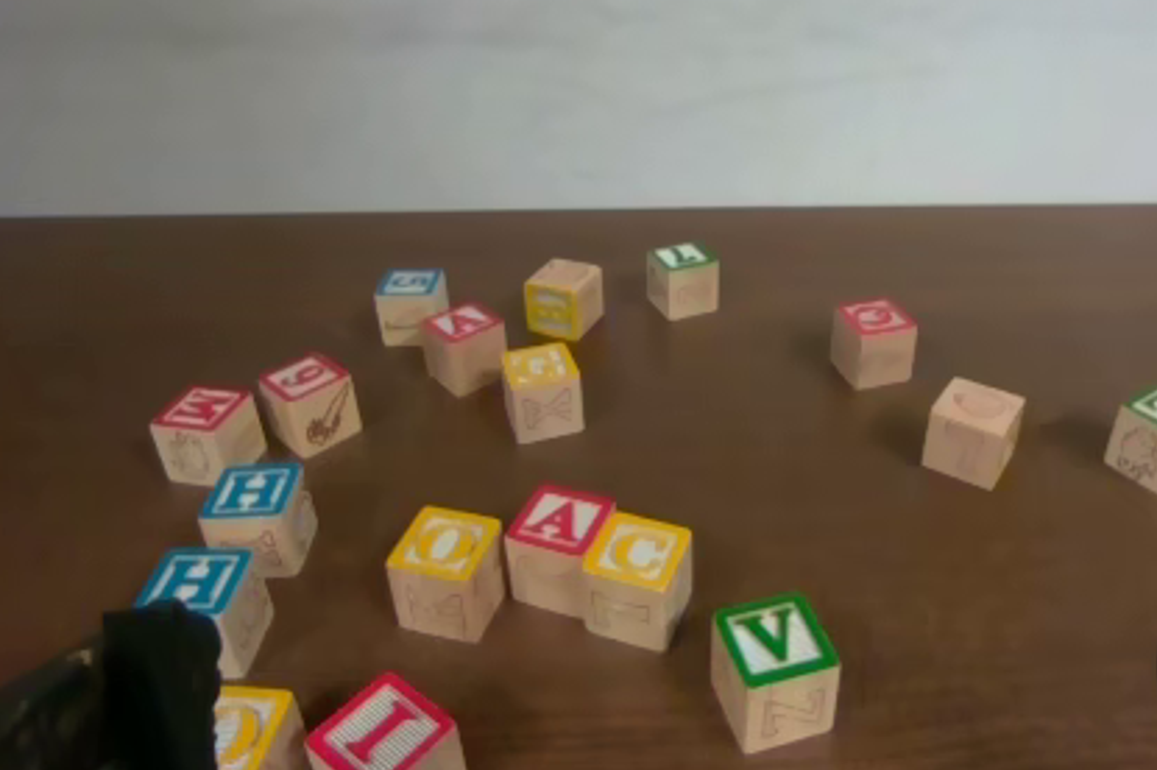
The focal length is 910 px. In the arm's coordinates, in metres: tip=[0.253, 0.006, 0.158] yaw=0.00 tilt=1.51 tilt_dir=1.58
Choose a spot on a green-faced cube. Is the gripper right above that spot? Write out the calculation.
Green-faced cube: pixel (776, 662)
Spot straight below the gripper: below the image
Error right in the image ≈ 0.032 m
Error up in the image ≈ 0.115 m
Image right, in the arm's axes = (cos(yaw), sin(yaw)) = (cos(0.00), sin(0.00)) = (1.000, 0.000)
Image up, in the arm's axes = (-sin(yaw), cos(yaw)) = (0.000, 1.000)
Move = error right * image right + error up * image up = 0.032 * (1.000, 0.000) + 0.115 * (0.000, 1.000) = (0.032, 0.115) m
New position = tip + move = (0.253, 0.006) + (0.032, 0.115) = (0.285, 0.121) m
Length of the move = sqrt(0.032^2 + 0.115^2) = 0.119 m
Lined up (within 0.02 m)? 0.119 >= 0.02, so no
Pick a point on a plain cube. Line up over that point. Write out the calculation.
Plain cube: pixel (974, 419)
Spot straight below the gripper: below the image
Error right in the image ≈ 0.123 m
Error up in the image ≈ 0.232 m
Image right, in the arm's axes = (cos(yaw), sin(yaw)) = (cos(0.00), sin(0.00)) = (1.000, 0.000)
Image up, in the arm's axes = (-sin(yaw), cos(yaw)) = (0.000, 1.000)
Move = error right * image right + error up * image up = 0.123 * (1.000, 0.000) + 0.232 * (0.000, 1.000) = (0.123, 0.232) m
New position = tip + move = (0.253, 0.006) + (0.123, 0.232) = (0.376, 0.238) m
Length of the move = sqrt(0.123^2 + 0.232^2) = 0.263 m
Lined up already (within 0.02 m)? 0.263 >= 0.02, so no
